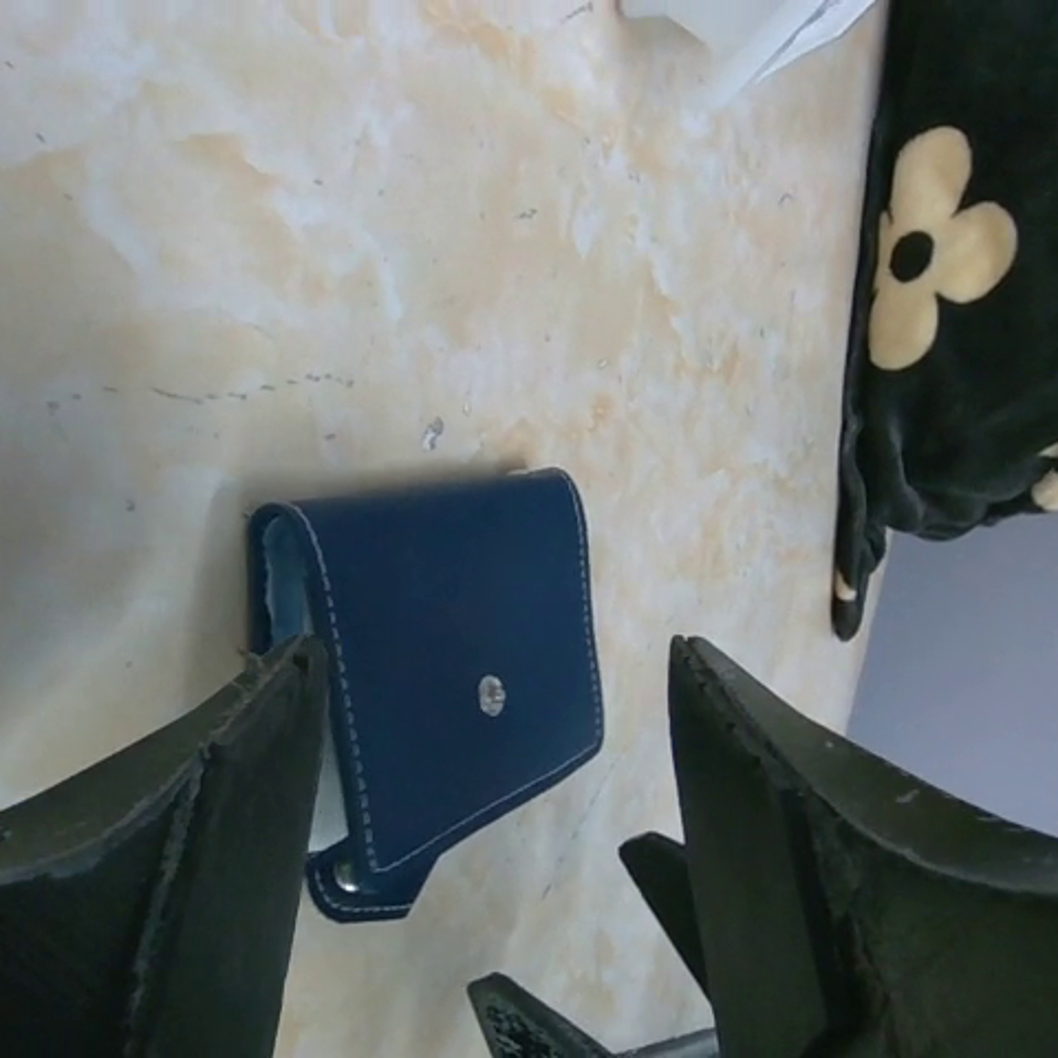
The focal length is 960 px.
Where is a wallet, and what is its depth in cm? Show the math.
Position in the image: (428, 574)
Opposite edges: (406, 488), (451, 847)
Apparent size = sqrt((451 - 406)^2 + (847 - 488)^2) = 362 px
Physical size ≈ 7.3 cm
Depth = focal length * physical size / apparent size = 960 * 7.3 / 362 = 19.4 cm
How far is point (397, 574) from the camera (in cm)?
18.7
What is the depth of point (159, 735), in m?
0.101
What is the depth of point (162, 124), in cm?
15.0
